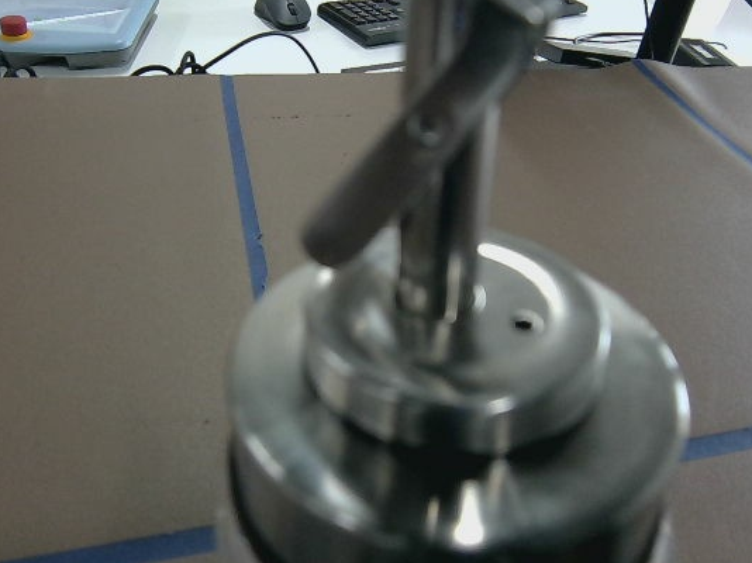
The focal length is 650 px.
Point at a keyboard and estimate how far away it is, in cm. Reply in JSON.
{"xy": [372, 19], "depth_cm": 93.5}
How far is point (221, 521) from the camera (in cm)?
15.2
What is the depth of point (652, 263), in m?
0.402
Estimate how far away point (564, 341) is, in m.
0.133
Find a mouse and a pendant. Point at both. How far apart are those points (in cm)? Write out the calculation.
Mouse: at (283, 6), depth ≈ 92.9 cm
Pendant: at (30, 17), depth ≈ 79.4 cm
Gap across the image ≈ 30.1 cm
Depth gap = 92.9 − 79.4 = 13.5 cm
Total distance = √(gap across the image² + depth gap²) = √(30.1² + 13.5²) = 33.0 cm
